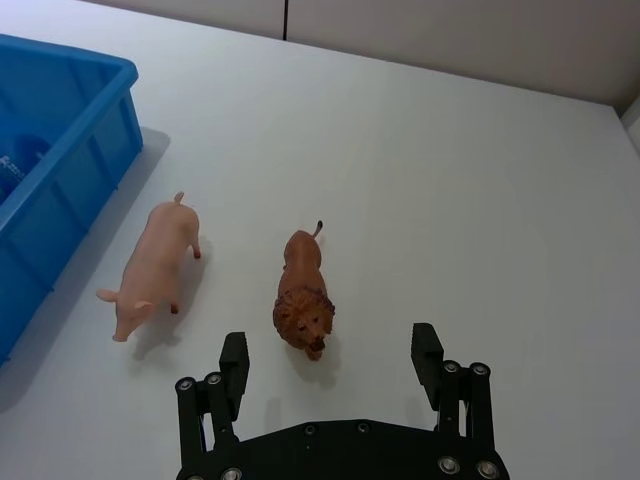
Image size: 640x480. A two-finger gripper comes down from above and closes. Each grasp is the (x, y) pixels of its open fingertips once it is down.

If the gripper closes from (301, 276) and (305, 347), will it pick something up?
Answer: No

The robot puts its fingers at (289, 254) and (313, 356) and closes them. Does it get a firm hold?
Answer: No

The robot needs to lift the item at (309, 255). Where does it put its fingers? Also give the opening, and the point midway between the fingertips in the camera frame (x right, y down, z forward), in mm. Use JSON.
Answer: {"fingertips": [[261, 286], [341, 297]], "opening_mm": 48, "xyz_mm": [-10, 30, 235]}

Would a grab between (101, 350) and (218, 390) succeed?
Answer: No

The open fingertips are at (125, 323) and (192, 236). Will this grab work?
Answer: No

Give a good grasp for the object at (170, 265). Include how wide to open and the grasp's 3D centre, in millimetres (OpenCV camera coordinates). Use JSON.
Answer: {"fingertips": [[102, 275], [218, 277]], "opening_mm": 71, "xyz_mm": [-99, 23, 250]}

